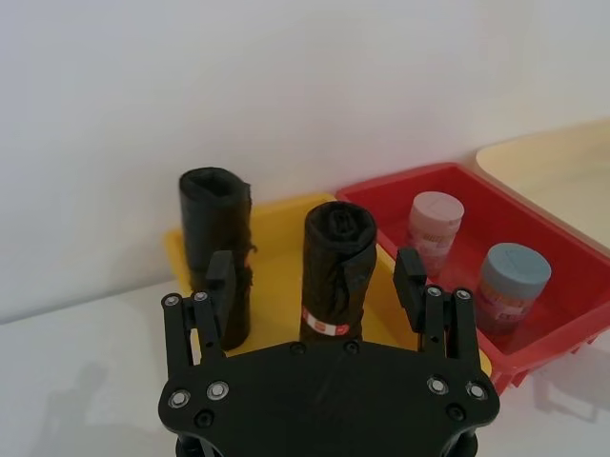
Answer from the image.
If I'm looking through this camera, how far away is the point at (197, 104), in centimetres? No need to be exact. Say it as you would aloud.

Thirty centimetres.

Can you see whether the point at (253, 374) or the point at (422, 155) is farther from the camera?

The point at (422, 155).

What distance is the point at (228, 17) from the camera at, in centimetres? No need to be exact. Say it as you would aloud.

Twenty-eight centimetres.

